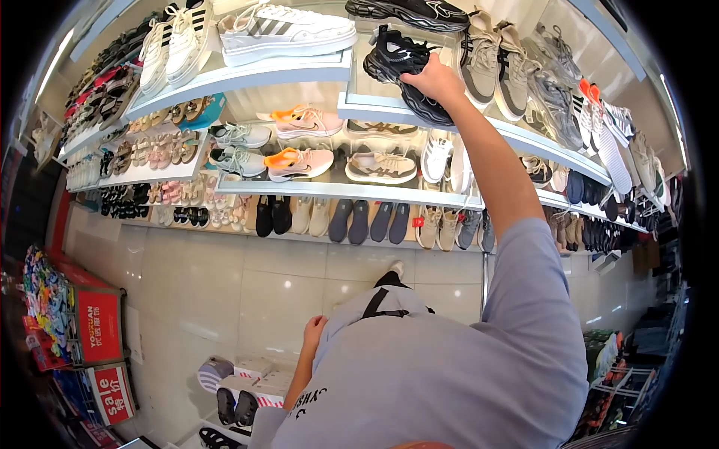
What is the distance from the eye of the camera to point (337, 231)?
3.924 ft

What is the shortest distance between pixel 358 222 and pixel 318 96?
26.93 inches

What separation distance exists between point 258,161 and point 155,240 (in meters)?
1.853

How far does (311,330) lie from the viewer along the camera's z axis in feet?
1.925

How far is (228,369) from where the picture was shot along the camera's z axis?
4.160ft

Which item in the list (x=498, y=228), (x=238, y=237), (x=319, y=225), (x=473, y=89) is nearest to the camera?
(x=498, y=228)

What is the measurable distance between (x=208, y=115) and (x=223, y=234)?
100.2cm

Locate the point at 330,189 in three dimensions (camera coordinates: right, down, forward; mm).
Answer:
(-71, -169, 974)

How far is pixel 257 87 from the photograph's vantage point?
2.652 feet

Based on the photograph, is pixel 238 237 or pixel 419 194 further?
pixel 238 237

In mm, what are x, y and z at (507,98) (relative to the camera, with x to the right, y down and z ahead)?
(394, -320, 389)

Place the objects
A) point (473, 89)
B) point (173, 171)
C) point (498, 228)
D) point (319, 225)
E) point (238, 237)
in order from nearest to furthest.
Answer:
point (498, 228), point (473, 89), point (173, 171), point (319, 225), point (238, 237)

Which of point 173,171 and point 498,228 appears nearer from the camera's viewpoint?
point 498,228

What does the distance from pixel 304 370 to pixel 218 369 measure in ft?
4.210

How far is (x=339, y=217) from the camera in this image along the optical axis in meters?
1.229

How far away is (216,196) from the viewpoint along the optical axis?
1070 mm

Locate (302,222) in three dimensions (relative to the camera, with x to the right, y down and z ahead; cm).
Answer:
(-24.7, -3.7, 125.6)

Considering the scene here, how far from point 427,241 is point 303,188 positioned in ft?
2.364

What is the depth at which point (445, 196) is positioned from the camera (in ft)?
2.736

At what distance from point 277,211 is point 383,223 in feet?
1.921

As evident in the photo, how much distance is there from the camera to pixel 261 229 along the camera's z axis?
1.240 meters

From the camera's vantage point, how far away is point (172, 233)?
5.234 feet

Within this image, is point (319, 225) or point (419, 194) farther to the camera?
point (319, 225)
